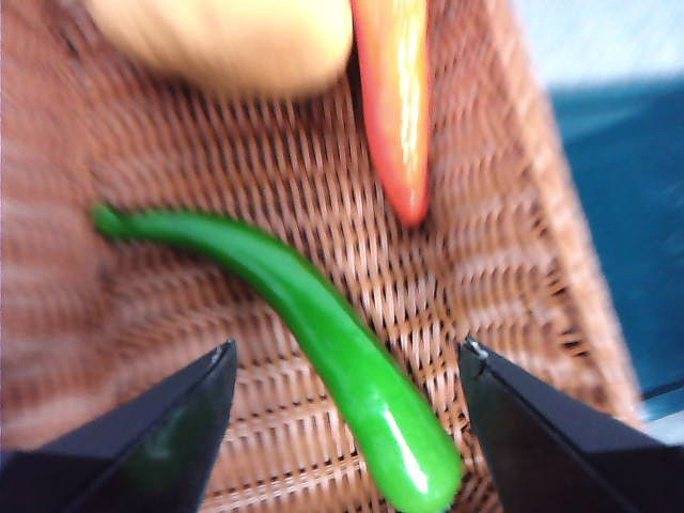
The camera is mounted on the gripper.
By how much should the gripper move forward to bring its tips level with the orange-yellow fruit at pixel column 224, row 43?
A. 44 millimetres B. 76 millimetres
B.

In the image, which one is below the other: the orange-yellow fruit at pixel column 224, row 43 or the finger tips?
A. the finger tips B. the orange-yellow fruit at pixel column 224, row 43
A.

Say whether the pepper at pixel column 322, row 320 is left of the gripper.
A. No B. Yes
B.

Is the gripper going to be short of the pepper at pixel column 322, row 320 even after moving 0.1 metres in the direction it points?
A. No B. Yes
A.

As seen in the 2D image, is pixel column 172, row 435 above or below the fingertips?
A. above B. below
B.

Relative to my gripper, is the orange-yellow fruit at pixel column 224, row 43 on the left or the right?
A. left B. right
A.

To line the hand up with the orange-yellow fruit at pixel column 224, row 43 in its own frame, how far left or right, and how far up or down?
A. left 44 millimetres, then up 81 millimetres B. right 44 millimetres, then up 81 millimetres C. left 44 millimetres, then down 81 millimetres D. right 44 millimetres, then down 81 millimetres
A.

